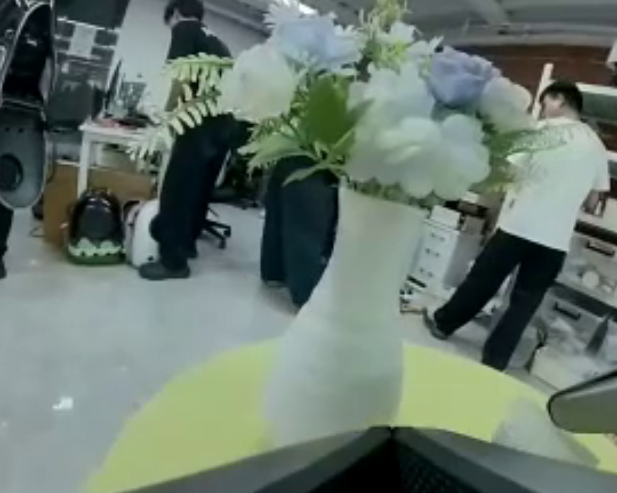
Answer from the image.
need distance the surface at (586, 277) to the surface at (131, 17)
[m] 5.85 m.
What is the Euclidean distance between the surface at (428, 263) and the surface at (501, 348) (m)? 1.26 m.
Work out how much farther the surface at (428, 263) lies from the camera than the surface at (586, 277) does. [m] 1.19 m.
